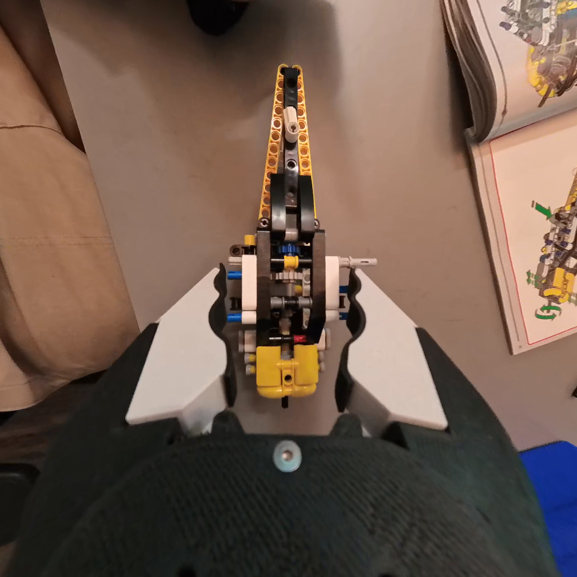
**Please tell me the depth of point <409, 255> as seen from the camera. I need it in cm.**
19.9 cm.

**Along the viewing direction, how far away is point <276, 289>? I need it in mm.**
145 mm.

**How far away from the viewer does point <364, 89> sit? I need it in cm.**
17.3 cm.

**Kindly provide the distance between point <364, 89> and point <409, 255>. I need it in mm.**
126 mm.

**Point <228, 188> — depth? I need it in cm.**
18.1 cm.

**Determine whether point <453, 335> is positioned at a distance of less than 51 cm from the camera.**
Yes.

